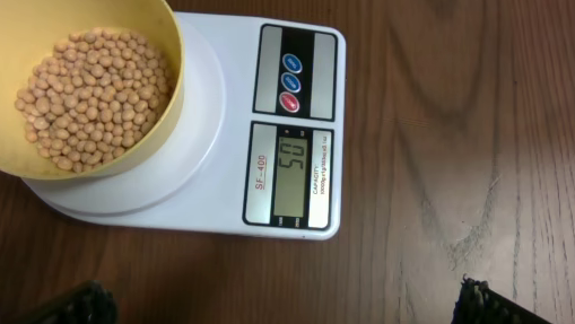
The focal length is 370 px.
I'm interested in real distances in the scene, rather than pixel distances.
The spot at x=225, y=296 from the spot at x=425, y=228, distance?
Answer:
My estimate is 14.1 cm.
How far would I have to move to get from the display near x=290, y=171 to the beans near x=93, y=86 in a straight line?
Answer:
Around 13.0 cm.
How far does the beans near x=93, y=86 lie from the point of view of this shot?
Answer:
Depth: 22.0 cm.
